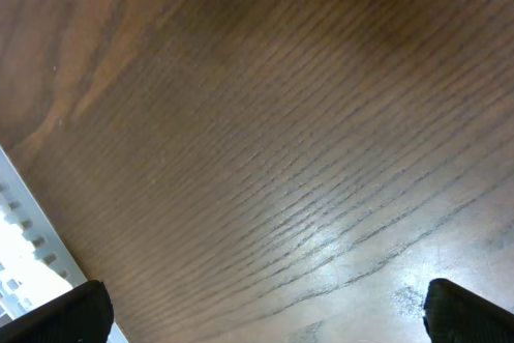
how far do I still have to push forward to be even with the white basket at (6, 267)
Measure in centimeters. Roughly 8.8 cm.
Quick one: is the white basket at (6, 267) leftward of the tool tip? Yes
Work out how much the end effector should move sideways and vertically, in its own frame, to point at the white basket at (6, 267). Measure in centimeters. Left by 15.4 cm; down by 5.7 cm.
